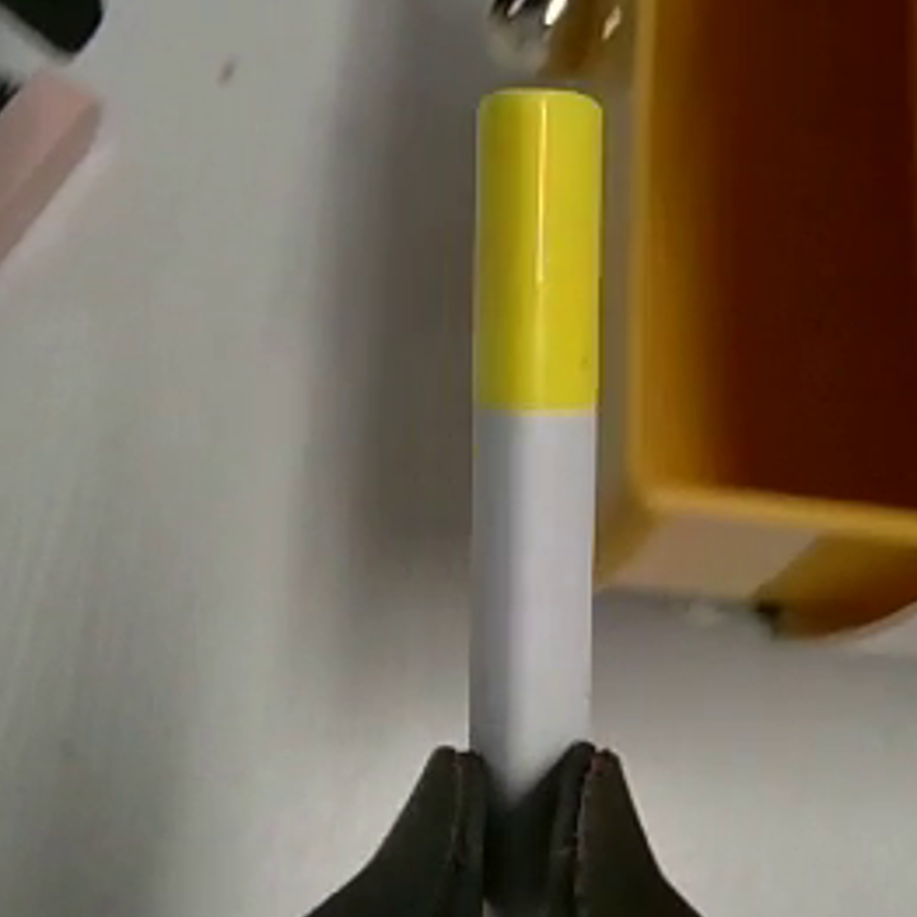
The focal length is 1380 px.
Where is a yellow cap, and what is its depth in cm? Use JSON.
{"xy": [540, 131], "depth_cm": 12.9}
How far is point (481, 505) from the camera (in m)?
0.136
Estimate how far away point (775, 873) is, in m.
0.395
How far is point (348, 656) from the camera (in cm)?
37.4
